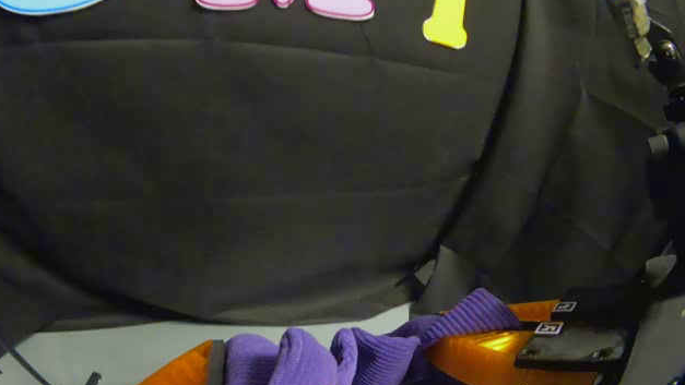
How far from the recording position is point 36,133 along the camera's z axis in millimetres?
403

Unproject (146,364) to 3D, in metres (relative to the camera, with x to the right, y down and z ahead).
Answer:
(-0.510, 0.587, 0.778)

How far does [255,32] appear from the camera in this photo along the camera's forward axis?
491mm

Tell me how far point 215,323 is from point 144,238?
454 millimetres

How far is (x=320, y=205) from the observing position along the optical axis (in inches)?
29.51

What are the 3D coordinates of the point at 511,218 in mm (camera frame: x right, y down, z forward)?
(521, 91, 966)

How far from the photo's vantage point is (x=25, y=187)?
1.434 ft

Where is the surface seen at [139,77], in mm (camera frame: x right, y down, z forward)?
(-304, -206, 446)

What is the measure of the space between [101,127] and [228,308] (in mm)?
603

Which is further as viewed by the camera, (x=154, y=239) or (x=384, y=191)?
(x=384, y=191)

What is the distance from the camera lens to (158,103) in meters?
0.483

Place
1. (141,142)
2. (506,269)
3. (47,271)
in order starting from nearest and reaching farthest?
(141,142) < (47,271) < (506,269)

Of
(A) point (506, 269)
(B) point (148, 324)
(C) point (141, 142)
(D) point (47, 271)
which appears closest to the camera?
(C) point (141, 142)

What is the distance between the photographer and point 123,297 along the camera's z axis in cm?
70.5

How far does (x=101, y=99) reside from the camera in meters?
0.433

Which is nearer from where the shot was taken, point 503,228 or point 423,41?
point 423,41

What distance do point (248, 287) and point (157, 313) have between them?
0.298 m

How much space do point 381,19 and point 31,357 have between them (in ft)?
4.510

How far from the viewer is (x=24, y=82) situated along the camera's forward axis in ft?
1.146

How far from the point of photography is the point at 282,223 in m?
0.729

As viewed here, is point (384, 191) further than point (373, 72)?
Yes

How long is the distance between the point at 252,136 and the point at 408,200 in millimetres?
458

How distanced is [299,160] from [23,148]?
0.518 meters
